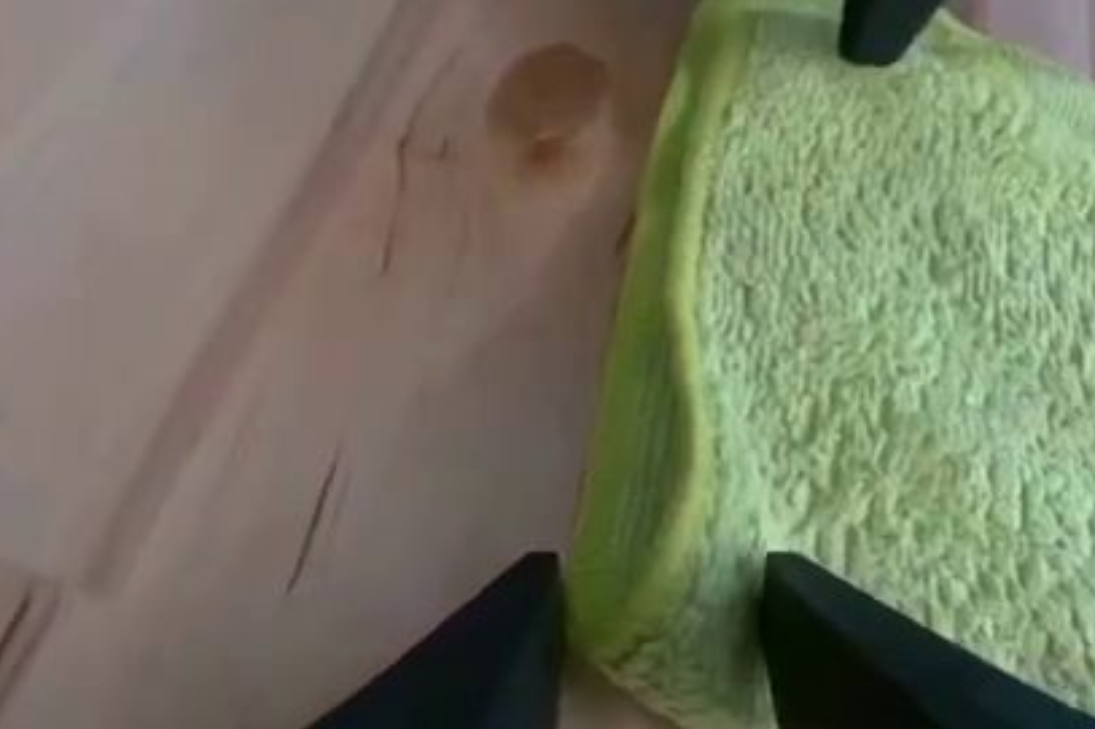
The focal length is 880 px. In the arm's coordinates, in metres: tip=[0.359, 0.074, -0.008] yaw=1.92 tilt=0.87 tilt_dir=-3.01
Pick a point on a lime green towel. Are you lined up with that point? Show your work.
Lime green towel: pixel (1018, 372)
Going straight down, the gripper lands at: (670, 591)
Gap right in the image ~ 0.058 m
Gap up in the image ~ 0.040 m
Image right, in the arm's axes = (cos(yaw), sin(yaw)) = (cos(1.92), sin(1.92)) = (-0.342, 0.940)
Image up, in the arm's axes = (-sin(yaw), cos(yaw)) = (-0.940, -0.342)
Move = gap right * image right + gap up * image up = 0.058 * (-0.342, 0.940) + 0.040 * (-0.940, -0.342) = (-0.057, 0.041) m
Target = tip + move = (0.359, 0.074) + (-0.057, 0.041) = (0.302, 0.115) m
Length of the move = sqrt((-0.057)**2 + 0.041**2) = 0.070 m
Lined up (within 0.02 m)? 0.070 >= 0.02, so no
